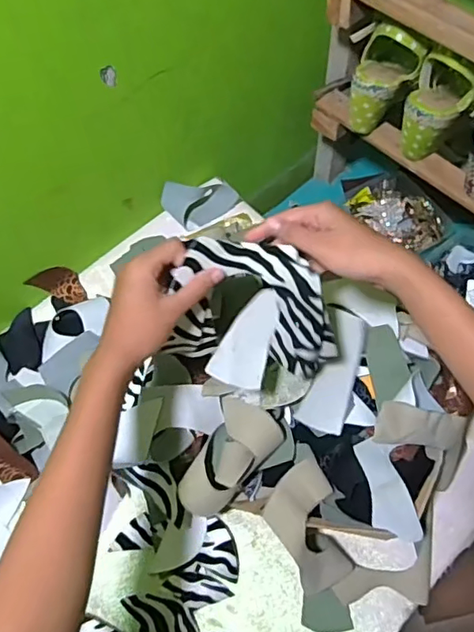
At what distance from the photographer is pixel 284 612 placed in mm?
615

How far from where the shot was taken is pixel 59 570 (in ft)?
1.155

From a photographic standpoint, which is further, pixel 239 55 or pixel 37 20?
pixel 239 55

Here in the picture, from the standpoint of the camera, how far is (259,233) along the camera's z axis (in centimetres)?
47.9

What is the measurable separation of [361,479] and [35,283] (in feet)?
1.675

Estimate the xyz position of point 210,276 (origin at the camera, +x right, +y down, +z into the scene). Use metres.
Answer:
(-0.023, -0.034, 0.470)

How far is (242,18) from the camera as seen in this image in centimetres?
69.9

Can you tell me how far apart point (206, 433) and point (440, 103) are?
20.30 inches

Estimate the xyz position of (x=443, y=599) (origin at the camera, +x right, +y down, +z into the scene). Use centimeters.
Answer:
(48.4, 66.4, 129.4)

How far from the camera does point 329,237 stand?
1.484ft

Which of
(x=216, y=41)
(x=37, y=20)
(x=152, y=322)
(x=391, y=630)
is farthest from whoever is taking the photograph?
(x=216, y=41)

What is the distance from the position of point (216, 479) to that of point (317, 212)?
29.7 centimetres

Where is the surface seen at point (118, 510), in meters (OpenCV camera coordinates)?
(-0.141, 0.232, 0.655)

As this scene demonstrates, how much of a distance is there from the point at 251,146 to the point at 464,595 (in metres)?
1.127

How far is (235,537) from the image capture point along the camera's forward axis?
645mm

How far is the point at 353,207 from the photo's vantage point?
941 millimetres

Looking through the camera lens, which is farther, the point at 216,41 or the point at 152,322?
the point at 216,41

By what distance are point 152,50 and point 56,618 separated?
1.927ft

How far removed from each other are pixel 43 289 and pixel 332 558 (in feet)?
1.688

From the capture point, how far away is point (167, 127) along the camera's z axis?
73.4 cm

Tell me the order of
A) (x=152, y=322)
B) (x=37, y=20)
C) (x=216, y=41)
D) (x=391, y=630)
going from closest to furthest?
(x=152, y=322) → (x=37, y=20) → (x=391, y=630) → (x=216, y=41)

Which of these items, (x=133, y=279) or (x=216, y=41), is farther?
(x=216, y=41)

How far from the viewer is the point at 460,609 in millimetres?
1279
